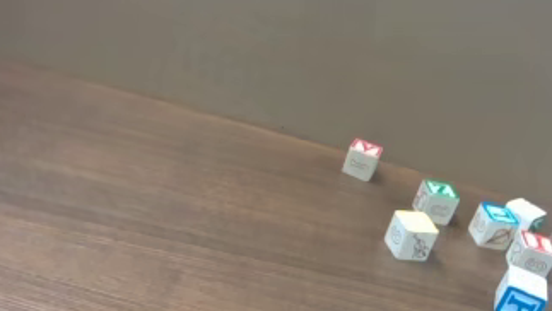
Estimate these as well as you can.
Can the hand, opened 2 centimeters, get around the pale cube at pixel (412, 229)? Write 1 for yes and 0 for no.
0
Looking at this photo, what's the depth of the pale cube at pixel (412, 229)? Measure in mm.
From the lens, the pale cube at pixel (412, 229) is about 455 millimeters away.
